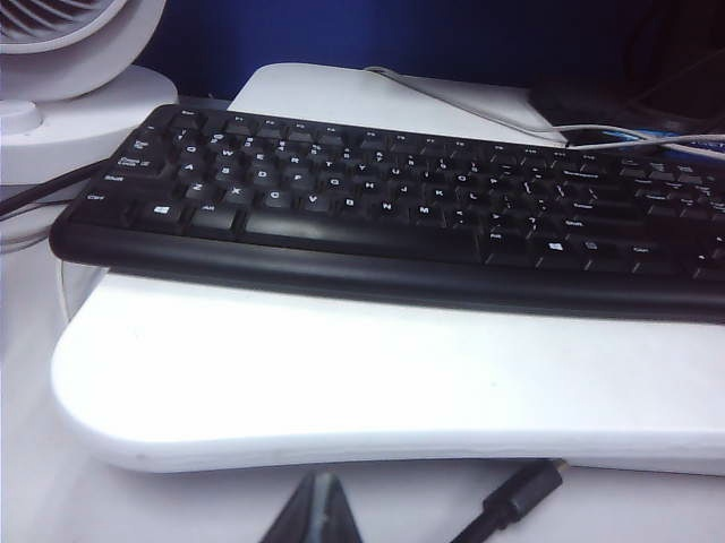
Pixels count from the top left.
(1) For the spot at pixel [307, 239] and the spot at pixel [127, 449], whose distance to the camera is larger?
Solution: the spot at pixel [307, 239]
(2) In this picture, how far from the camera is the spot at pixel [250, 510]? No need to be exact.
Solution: 21 cm
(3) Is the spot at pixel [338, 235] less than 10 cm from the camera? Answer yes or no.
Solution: no
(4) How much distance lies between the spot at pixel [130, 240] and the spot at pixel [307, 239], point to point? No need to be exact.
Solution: 8 cm
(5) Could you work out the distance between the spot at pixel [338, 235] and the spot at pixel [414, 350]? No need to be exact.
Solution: 7 cm
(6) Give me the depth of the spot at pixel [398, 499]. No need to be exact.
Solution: 21 cm
